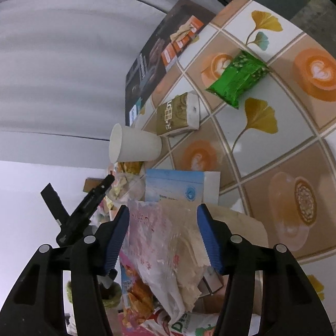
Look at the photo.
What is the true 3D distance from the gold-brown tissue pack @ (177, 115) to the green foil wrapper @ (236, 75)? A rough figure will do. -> approx. 98 mm
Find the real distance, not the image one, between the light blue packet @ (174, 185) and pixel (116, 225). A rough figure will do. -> approx. 111 mm
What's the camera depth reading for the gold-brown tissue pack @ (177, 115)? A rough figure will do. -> approx. 210 mm
